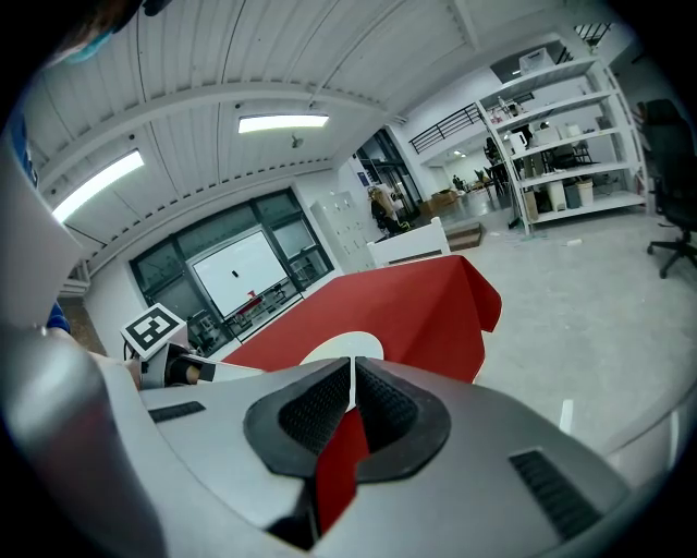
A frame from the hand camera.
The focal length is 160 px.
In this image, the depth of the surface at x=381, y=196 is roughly 3.6 meters.
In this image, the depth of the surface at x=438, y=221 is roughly 0.5 meters.
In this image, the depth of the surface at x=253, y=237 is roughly 2.2 meters.
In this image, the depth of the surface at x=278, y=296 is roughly 2.9 meters.
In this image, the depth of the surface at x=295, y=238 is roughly 3.2 meters.
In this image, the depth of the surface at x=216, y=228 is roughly 2.4 meters.
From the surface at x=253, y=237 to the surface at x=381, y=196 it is 2.9 meters.
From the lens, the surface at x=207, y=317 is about 2.2 meters away.
